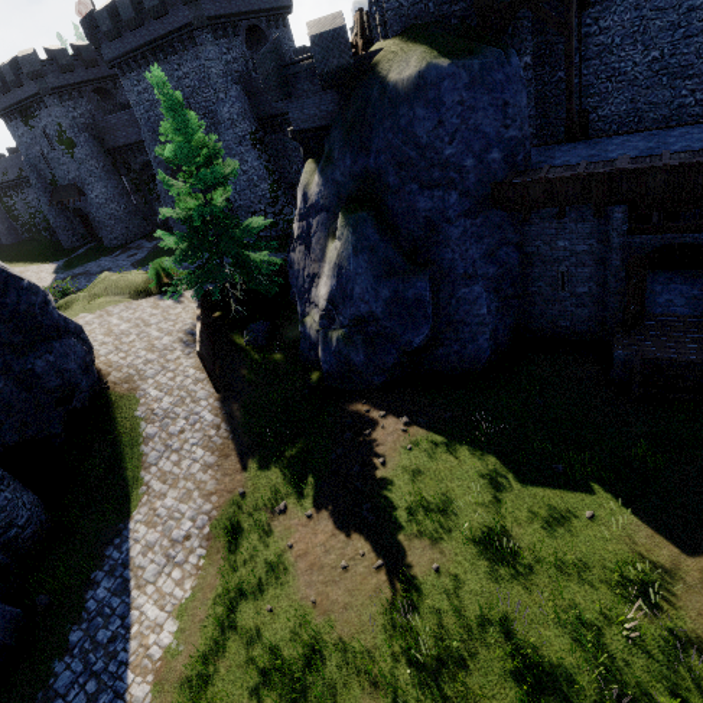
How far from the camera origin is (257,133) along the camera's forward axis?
31608 mm

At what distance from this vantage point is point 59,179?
44.1 metres

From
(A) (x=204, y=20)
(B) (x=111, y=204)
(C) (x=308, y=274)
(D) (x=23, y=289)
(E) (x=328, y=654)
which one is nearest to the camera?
(E) (x=328, y=654)

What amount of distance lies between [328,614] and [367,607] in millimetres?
917

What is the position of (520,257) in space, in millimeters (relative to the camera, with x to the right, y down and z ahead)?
(5579, -3180, 15528)

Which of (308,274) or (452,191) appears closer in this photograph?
(452,191)

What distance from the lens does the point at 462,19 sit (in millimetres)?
16062

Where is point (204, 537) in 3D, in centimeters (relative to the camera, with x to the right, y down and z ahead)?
(-422, 525, 1330)

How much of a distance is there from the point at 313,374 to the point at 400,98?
419 inches

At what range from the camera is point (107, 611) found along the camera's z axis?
12258mm

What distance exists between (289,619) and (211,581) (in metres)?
2.64

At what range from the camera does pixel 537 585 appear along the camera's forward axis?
33.8ft

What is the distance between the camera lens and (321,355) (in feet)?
59.3

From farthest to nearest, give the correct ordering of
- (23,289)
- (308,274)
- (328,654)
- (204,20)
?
(204,20) → (308,274) → (23,289) → (328,654)

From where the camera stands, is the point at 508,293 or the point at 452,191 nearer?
the point at 452,191

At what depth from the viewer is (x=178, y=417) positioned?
16.6 m

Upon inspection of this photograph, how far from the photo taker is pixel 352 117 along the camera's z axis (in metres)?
16.5

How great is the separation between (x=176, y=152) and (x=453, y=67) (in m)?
10.8

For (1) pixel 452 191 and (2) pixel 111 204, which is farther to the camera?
(2) pixel 111 204

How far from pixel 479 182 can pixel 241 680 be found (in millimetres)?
14822

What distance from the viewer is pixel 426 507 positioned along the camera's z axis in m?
12.4

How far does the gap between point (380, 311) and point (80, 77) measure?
137 ft

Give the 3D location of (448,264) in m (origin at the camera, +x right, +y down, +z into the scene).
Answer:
(3.24, -2.99, 15.70)
